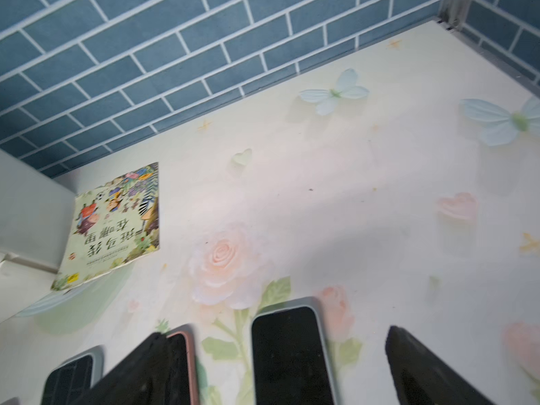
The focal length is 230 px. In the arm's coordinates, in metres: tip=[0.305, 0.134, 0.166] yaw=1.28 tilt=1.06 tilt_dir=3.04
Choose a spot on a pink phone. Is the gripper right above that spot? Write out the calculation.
Pink phone: pixel (183, 380)
Where the gripper would land: (322, 354)
Error right in the image ≈ -0.147 m
Error up in the image ≈ -0.022 m
Image right, in the arm's axes = (cos(yaw), sin(yaw)) = (cos(1.28), sin(1.28)) = (0.287, 0.958)
Image up, in the arm's axes = (-sin(yaw), cos(yaw)) = (-0.958, 0.287)
Move = error right × image right + error up × image up = -0.147 × (0.287, 0.958) + (-0.022) × (-0.958, 0.287) = (-0.021, -0.147) m
Goal = tip + move = (0.305, 0.134) + (-0.021, -0.147) = (0.284, -0.013) m
Distance to move = √((-0.021)² + (-0.147)²) = 0.148 m
Lined up (within 0.02 m)? 0.148 ≥ 0.02, so no
